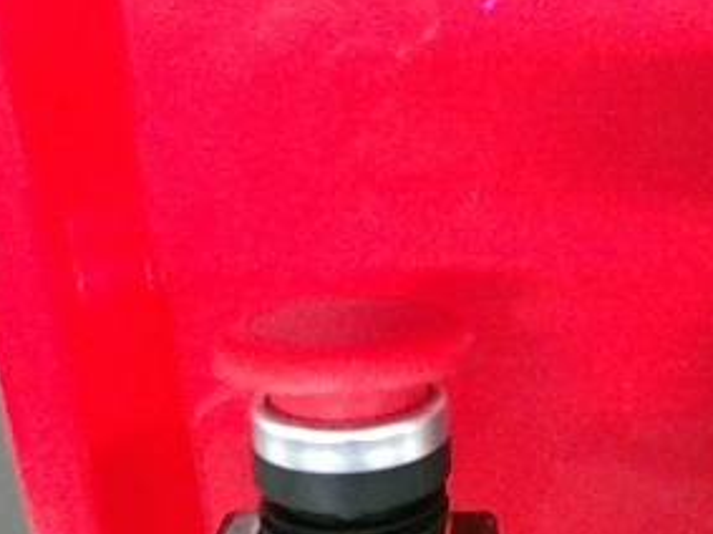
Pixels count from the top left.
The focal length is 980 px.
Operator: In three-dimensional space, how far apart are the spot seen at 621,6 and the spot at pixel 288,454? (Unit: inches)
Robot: 3.8
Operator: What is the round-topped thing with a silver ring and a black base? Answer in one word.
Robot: Button
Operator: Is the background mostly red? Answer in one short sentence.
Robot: Yes, the background is mostly red.
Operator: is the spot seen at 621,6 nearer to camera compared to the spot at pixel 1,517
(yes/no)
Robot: Yes
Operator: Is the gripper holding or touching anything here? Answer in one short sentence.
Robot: No gripper fingers can be clearly seen holding or touching anything.
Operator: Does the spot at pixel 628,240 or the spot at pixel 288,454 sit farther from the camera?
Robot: spot at pixel 628,240
